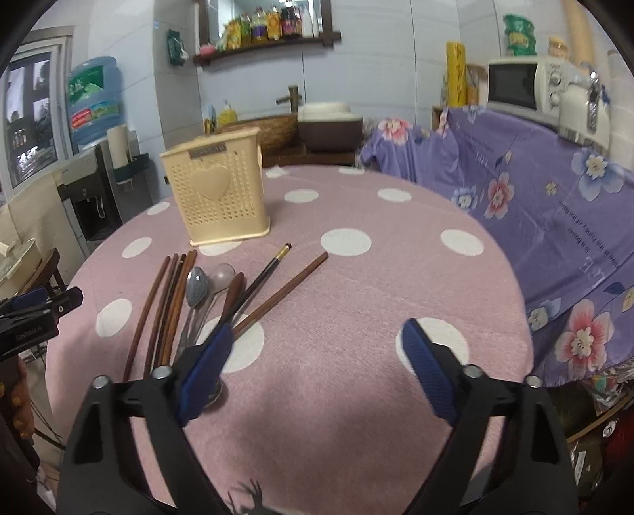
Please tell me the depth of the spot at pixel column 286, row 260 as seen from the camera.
It's about 309 mm away.
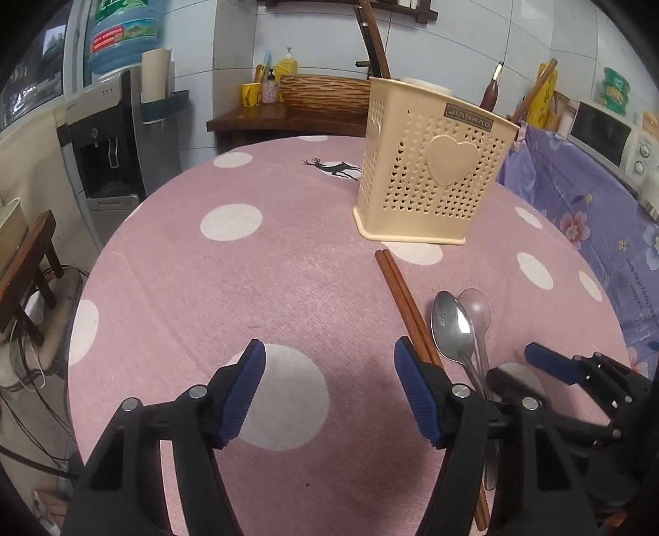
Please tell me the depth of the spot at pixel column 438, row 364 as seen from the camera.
It's about 157 mm away.
